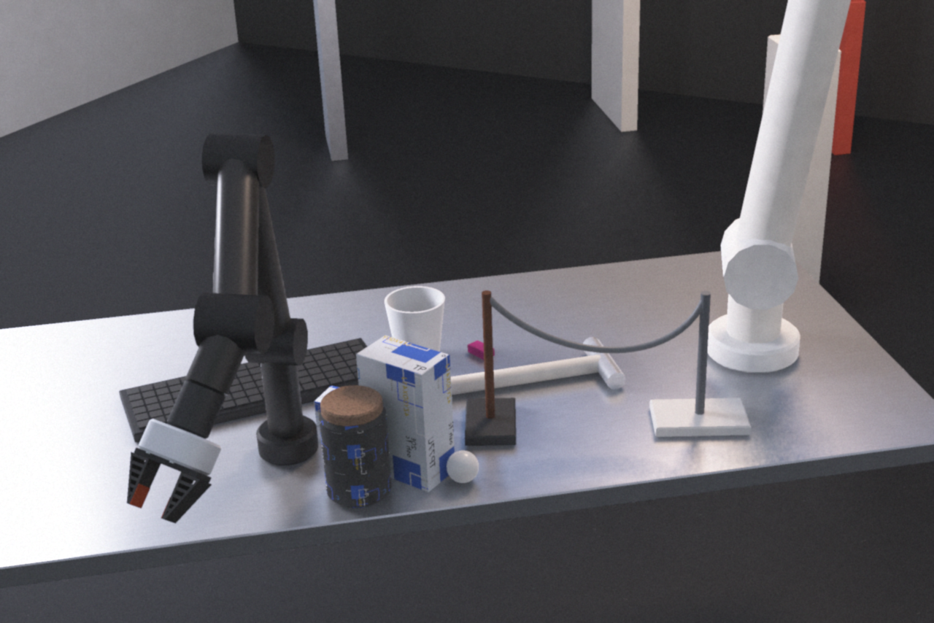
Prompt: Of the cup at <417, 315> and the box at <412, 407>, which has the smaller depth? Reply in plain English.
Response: I'd say the box.

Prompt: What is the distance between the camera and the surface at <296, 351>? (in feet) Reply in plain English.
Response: 5.2 ft from the camera.

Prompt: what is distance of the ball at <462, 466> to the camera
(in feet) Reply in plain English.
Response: The ball at <462, 466> sits about 5.2 ft away.

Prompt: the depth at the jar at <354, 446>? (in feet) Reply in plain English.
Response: The jar at <354, 446> sits about 5.0 ft away.

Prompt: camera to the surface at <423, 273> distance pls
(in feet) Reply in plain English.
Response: I'd estimate 11.8 ft.

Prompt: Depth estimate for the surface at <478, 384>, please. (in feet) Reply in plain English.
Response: It's roughly 5.8 ft from the lens.

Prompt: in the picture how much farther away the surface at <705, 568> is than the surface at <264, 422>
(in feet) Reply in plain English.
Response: Approximately 2.3 ft.

